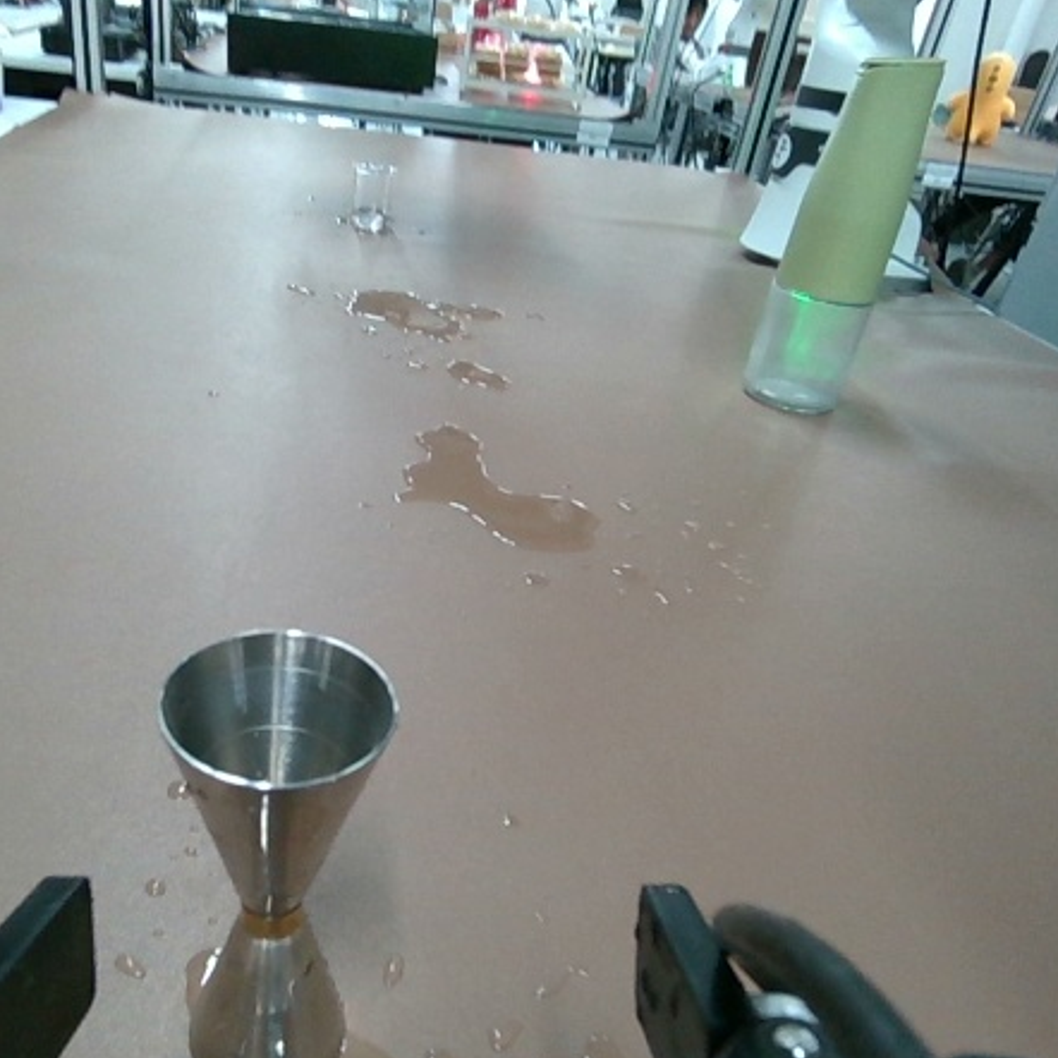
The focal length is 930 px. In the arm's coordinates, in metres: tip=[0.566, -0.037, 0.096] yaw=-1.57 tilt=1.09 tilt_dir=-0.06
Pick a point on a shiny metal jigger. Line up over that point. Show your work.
Shiny metal jigger: pixel (274, 846)
Where the gripper would land: below the image
Error right in the image ≈ -0.019 m
Error up in the image ≈ 0.021 m
Image right, in the arm's axes = (cos(yaw), sin(yaw)) = (cos(-1.57), sin(-1.57)) = (0.001, -1.000)
Image up, in the arm's axes = (-sin(yaw), cos(yaw)) = (1.000, 0.001)
Move = error right · image right + error up · image up = -0.019 · (0.001, -1.000) + 0.021 · (1.000, 0.001) = (0.021, 0.019) m
Target = tip + move = (0.566, -0.037) + (0.021, 0.019) = (0.587, -0.018) m
Length of the move = √(0.021² + 0.019²) = 0.028 m
Lined up already (within 0.02 m)? 0.028 ≥ 0.02, so no
